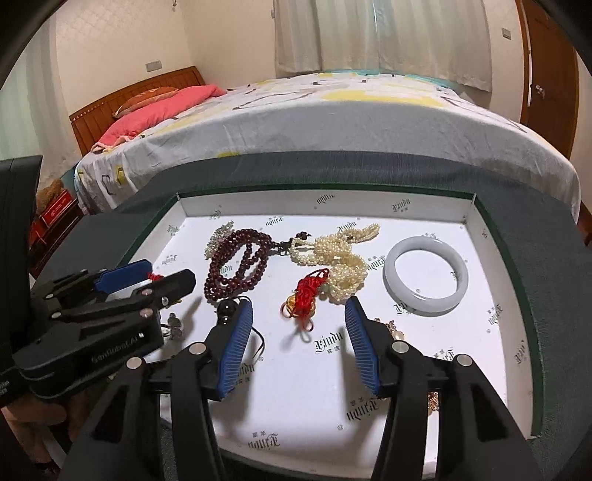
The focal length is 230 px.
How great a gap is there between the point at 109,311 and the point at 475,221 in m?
0.276

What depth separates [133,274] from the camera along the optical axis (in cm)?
15.3

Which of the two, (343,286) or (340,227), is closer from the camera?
(343,286)

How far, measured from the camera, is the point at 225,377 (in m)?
0.068

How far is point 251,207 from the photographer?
0.231 metres

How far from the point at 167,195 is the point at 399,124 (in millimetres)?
419

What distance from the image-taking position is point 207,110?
0.654 meters

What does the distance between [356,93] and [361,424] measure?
554mm

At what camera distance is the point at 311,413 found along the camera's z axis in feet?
0.336

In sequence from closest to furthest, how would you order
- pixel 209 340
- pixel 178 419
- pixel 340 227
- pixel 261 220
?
pixel 178 419 → pixel 209 340 → pixel 340 227 → pixel 261 220

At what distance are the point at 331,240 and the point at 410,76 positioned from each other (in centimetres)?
167.7

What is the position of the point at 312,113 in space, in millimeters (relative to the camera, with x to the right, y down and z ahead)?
(25, -244, 358)

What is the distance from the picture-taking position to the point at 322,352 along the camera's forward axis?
0.129 m

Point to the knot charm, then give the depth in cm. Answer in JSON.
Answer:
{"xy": [305, 294], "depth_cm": 13.9}

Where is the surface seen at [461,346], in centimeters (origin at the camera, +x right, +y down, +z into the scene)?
(10.6, 6.4, 11.0)

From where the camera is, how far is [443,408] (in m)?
0.053

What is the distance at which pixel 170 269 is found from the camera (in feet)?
0.652

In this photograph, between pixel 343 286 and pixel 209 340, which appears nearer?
pixel 209 340

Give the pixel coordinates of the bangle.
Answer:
(425,275)
